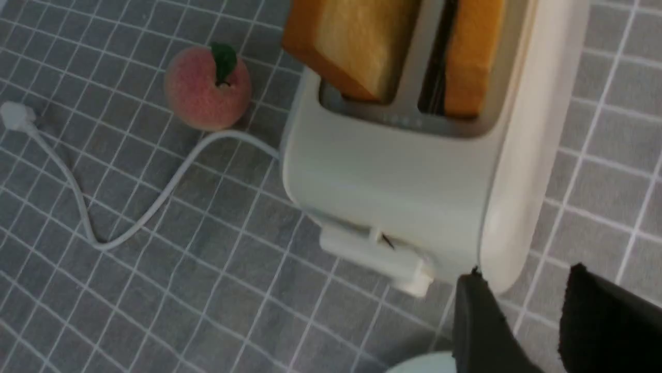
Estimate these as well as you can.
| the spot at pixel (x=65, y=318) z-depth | 485 mm. |
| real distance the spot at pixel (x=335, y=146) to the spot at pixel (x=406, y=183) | 42 mm. |
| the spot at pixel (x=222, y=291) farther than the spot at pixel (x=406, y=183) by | 207 mm. |
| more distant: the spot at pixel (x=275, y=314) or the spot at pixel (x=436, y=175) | The spot at pixel (x=275, y=314). |
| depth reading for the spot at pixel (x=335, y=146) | 237 mm. |
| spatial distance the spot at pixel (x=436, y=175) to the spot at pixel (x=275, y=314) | 242 mm. |
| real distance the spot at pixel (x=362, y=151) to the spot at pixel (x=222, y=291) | 254 mm. |
